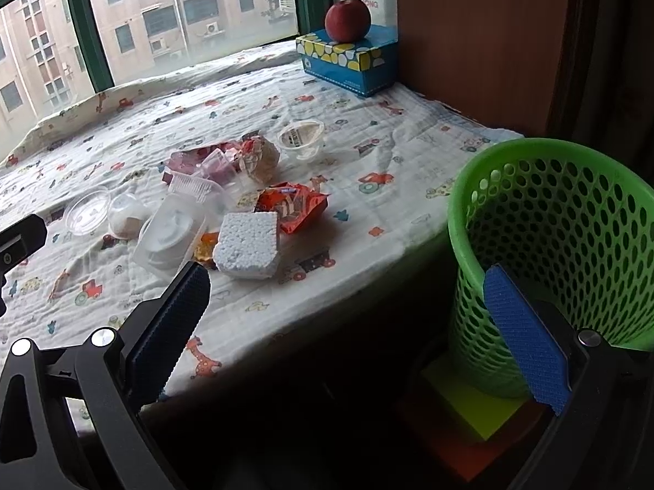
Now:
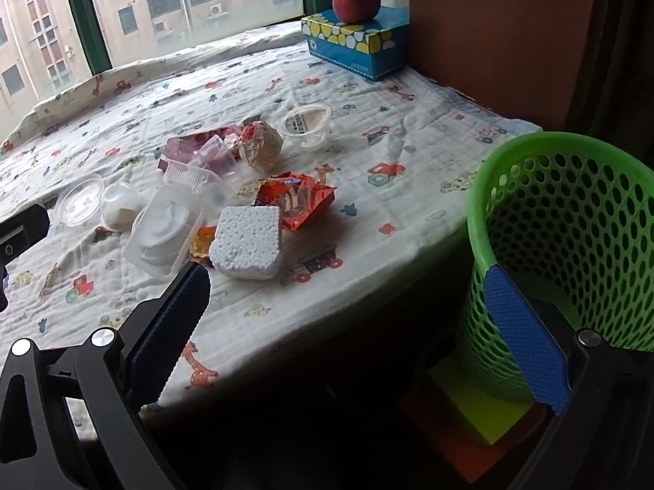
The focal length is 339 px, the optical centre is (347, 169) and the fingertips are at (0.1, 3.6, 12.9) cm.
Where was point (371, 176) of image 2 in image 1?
[362, 185]
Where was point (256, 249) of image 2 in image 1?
[255, 250]
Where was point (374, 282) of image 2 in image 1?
[364, 280]
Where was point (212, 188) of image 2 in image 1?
[214, 198]
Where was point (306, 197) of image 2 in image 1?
[301, 204]
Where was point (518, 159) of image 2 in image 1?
[498, 165]
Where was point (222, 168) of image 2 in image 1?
[224, 179]
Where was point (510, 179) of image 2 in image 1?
[491, 184]
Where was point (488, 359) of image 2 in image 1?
[480, 356]
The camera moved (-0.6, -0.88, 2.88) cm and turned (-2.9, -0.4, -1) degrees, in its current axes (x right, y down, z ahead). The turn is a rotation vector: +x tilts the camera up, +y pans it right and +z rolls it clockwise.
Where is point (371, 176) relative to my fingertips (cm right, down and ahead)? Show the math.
In image 1: (362, 185)
Lens distortion: small
With the camera's turn undone = (362, 185) rotated by (2.9, 0.4, 1) degrees = (364, 168)
Shift in y = 168 - 176 = -8 px, too small to triangulate
Depth ≈ 37.3 cm
Right of the camera = (x - centre x) * depth / focal length = (371 - 347) * 37.3 / 339 = 2.6 cm
Down from the camera = (y - centre y) * depth / focal length = (176 - 169) * 37.3 / 339 = 0.8 cm
From the fingertips = (right, down, depth) - fingertips = (2.6, 0.8, 37.3) - (0.1, 3.6, 12.9) = (2.5, -2.8, 24.4) cm
Between the fingers? no
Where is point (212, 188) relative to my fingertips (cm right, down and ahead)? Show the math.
In image 1: (214, 198)
Lens distortion: too large to triangulate
Depth ≈ 34.1 cm
Right of the camera ≈ -14.4 cm
Down from the camera ≈ 2.0 cm
From the fingertips = (right, down, depth) - fingertips = (-14.4, 2.0, 34.1) - (0.1, 3.6, 12.9) = (-14.5, -1.6, 21.2) cm
Between the fingers? no
